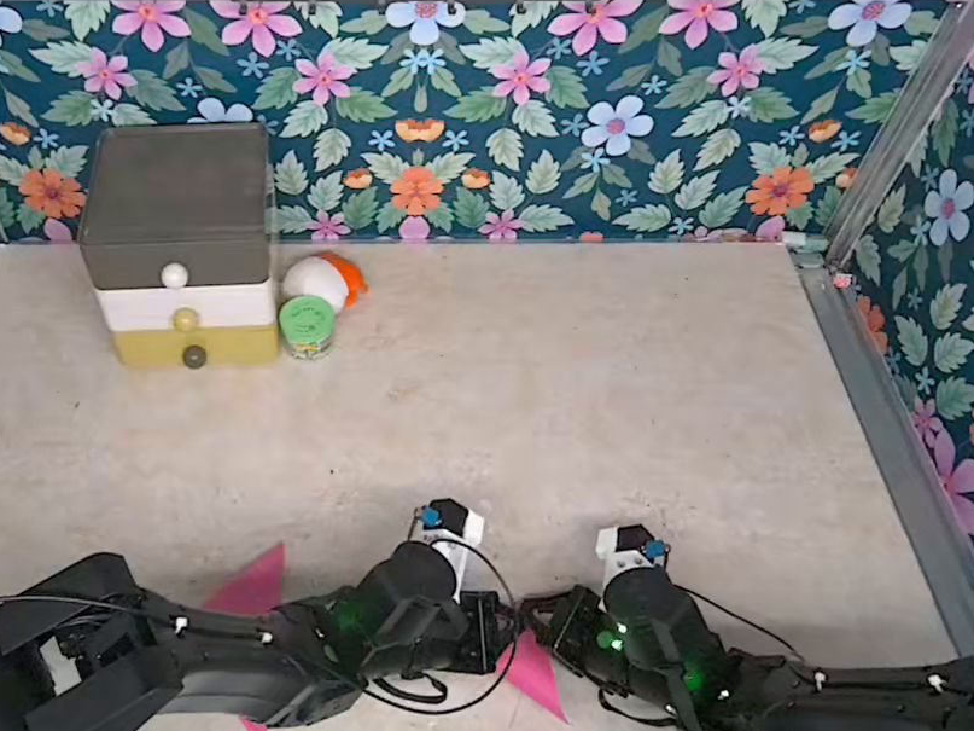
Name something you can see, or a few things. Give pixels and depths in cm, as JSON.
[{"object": "green lidded can", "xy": [308, 325], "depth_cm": 107.0}, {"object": "orange white plush toy", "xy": [319, 273], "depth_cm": 111.9}, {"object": "small drawer cabinet", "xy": [178, 255], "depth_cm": 95.6}]
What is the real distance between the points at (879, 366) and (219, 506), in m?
0.86
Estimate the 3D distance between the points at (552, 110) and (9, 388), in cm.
75.6
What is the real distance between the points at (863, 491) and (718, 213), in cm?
42.0
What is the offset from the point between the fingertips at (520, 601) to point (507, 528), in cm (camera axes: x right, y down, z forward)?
-0.2, -5.6, 7.2
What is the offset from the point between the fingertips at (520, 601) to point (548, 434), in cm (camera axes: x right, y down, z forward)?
5.9, -14.9, 15.2
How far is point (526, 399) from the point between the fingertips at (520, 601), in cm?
26.7
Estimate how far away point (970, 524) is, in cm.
100.7
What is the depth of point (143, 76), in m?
1.06
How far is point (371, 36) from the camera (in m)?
1.02
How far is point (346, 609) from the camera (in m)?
0.69
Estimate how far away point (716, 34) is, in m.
1.01
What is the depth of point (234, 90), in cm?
107.7
